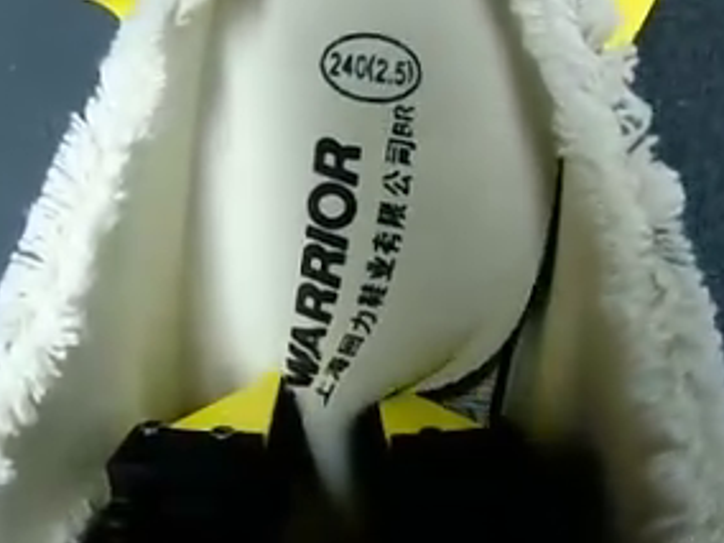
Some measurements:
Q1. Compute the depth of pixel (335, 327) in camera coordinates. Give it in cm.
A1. 9.0cm

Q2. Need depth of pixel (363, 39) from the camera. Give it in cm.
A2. 7.5cm

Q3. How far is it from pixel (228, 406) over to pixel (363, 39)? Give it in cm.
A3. 6.1cm

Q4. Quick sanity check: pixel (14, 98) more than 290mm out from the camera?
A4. no

